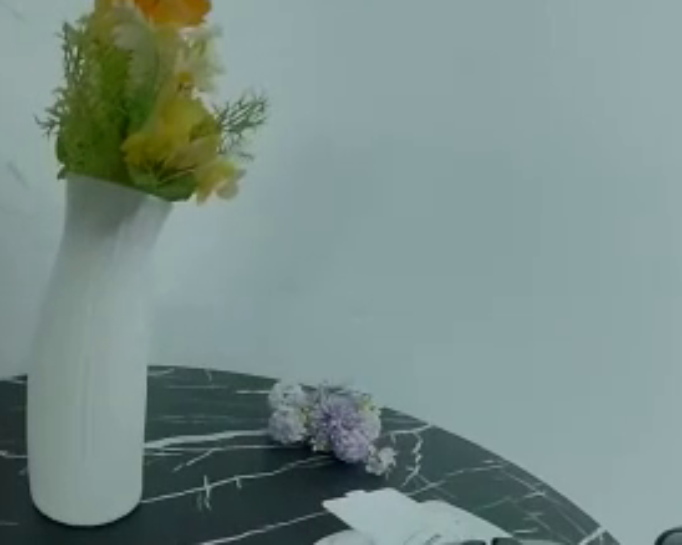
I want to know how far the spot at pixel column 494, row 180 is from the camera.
In camera coordinates, the spot at pixel column 494, row 180 has a depth of 73.3 centimeters.
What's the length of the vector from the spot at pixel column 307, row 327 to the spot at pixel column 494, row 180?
In the real scene, the spot at pixel column 307, row 327 and the spot at pixel column 494, row 180 are separated by 47.3 centimeters, point to point.
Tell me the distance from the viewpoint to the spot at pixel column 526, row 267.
The range from the camera to the spot at pixel column 526, row 267 is 71.0 centimeters.
